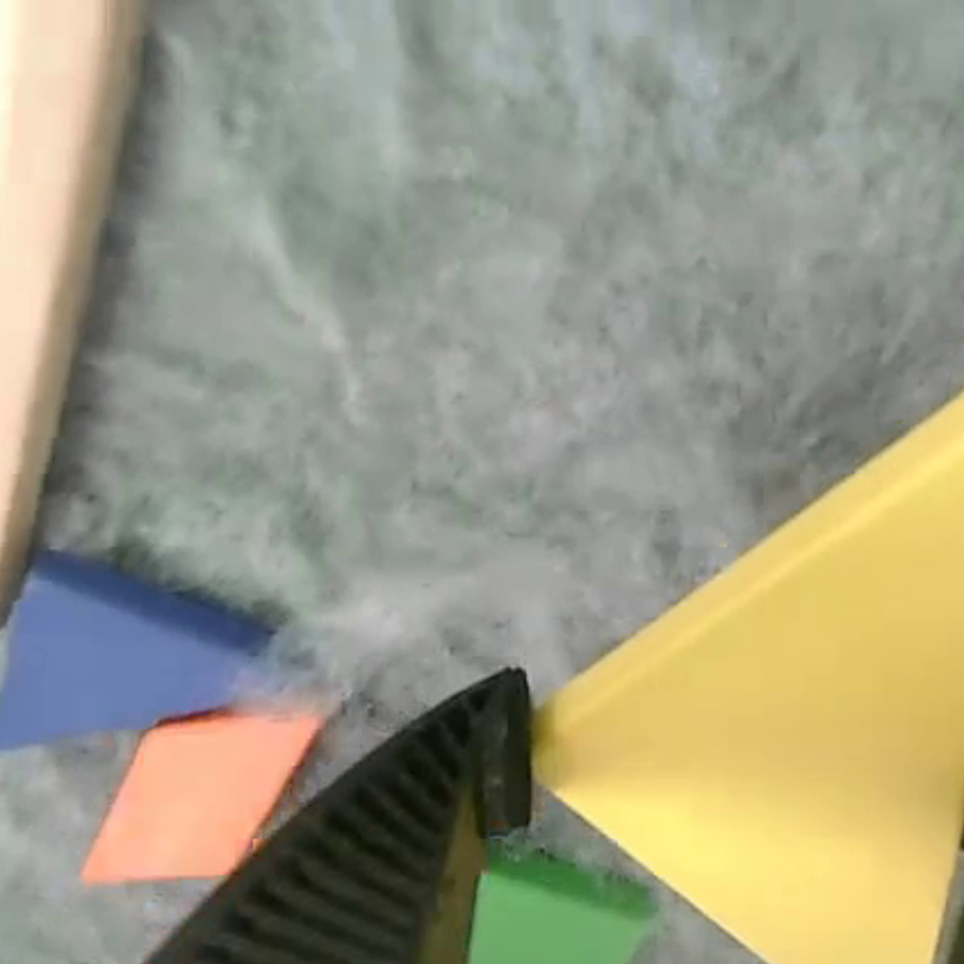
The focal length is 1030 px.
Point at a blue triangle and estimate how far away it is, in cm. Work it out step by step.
Position in the image: (112, 650)
Opposite edges: (10, 649), (227, 703)
Apparent span = sqrt((227 - 10)^2 + (703 - 649)^2) = 224 px
True span ≈ 3.7 cm
Distance from the camera = focal length * true span / apparent span = 1030 * 3.7 / 224 = 17.0 cm
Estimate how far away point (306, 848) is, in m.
0.095
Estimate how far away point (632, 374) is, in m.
0.152
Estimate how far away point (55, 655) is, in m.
0.180
